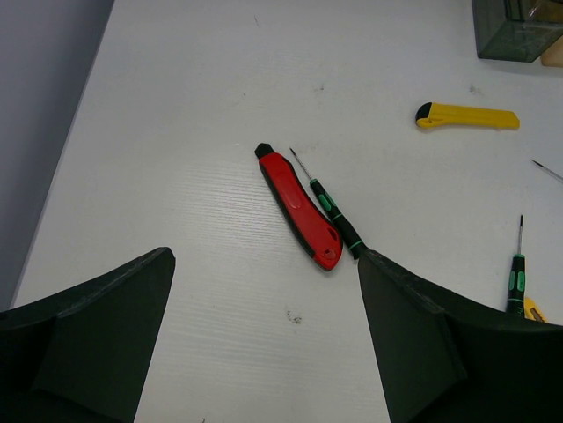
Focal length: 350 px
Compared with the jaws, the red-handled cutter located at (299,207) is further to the right in the image.
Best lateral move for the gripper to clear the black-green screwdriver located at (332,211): left.
